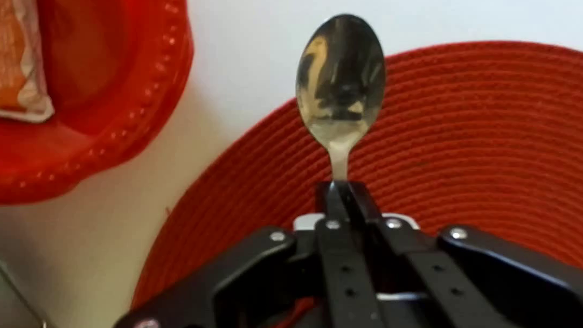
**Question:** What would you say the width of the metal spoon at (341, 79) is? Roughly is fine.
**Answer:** Something like 35 millimetres.

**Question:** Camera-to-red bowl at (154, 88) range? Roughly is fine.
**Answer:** It's about 144 millimetres away.

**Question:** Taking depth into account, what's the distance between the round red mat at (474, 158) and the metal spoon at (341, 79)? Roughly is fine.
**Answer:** About 90 millimetres.

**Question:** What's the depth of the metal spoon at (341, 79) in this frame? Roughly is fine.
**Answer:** Depth: 156 millimetres.

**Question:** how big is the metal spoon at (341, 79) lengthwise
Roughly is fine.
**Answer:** Around 57 millimetres, longest side.

